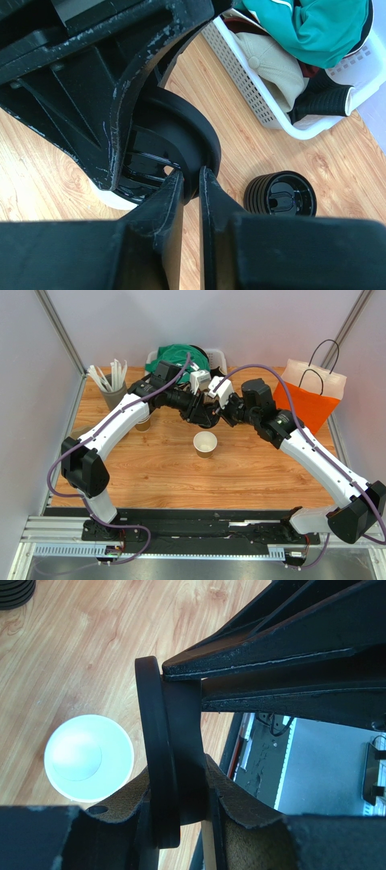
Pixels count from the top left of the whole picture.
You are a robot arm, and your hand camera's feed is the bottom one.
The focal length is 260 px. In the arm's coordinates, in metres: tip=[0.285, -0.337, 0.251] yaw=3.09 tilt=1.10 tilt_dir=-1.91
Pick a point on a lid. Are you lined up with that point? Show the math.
Lid: at (158, 761)
Spot straight below the gripper: (97, 763)
Offset right in the picture ≈ -0.038 m (measured in the arm's xy plane; from this camera angle, the point appears right of the landing spot)
Offset up in the picture ≈ -0.002 m
Picture right, in the arm's axes = (cos(yaw), sin(yaw)) = (cos(3.09), sin(3.09)) = (-0.999, 0.052)
Picture up, in the arm's axes = (-sin(yaw), cos(yaw)) = (-0.052, -0.999)
Move = offset right * picture right + offset up * picture up = -0.038 * (-0.999, 0.052) + (-0.002) * (-0.052, -0.999) = (0.038, 0.000) m
Goal = tip + move = (0.285, -0.337) + (0.038, 0.000) = (0.323, -0.337) m
Length of the move = sqrt(0.038^2 + 0.000^2) = 0.038 m
Lined up (within 0.02 m)? 0.038 >= 0.02, so no
